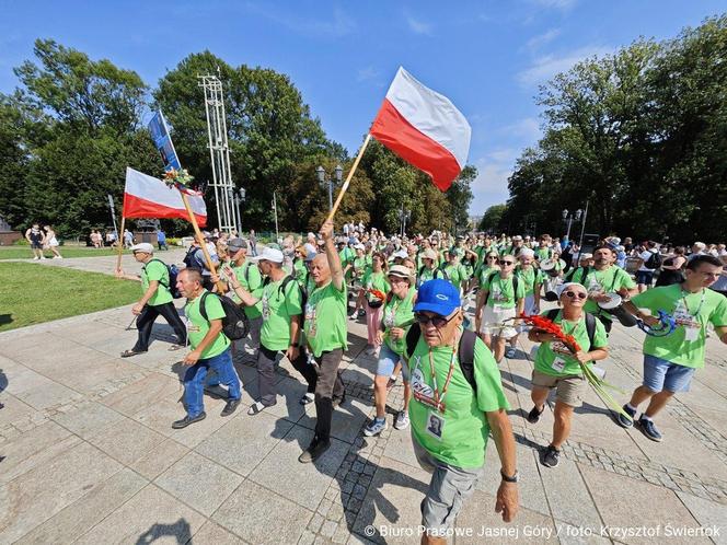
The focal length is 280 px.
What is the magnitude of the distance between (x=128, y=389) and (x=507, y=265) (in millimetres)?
6276

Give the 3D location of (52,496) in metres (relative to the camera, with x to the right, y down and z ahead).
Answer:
(-2.83, 2.04, 2.57)

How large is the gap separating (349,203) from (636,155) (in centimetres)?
2623

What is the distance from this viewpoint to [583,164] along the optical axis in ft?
84.2

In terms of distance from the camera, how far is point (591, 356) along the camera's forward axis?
9.05 ft

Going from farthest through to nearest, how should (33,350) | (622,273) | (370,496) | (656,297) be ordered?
(33,350) → (622,273) → (656,297) → (370,496)

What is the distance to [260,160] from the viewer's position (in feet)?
111

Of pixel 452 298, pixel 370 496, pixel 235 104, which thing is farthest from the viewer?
pixel 235 104

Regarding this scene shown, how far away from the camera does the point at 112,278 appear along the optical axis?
38.0ft

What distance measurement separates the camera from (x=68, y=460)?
2.95 m

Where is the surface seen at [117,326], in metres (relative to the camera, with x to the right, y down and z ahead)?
(-5.77, 1.27, 6.65)

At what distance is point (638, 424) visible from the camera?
3.62m

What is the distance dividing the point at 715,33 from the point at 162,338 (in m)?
36.4

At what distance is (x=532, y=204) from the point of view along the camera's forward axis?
152 feet

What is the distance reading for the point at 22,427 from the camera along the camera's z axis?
11.1 feet

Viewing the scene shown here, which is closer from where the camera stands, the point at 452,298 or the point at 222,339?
the point at 452,298

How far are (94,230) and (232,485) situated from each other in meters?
39.0

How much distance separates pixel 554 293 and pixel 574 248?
20767mm

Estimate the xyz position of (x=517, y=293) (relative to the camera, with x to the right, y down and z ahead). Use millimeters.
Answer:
(2718, 377, 5004)

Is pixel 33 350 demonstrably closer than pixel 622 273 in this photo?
No

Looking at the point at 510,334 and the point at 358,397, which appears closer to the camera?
the point at 510,334

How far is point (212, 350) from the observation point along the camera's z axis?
343 centimetres

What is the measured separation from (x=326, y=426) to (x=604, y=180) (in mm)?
32511
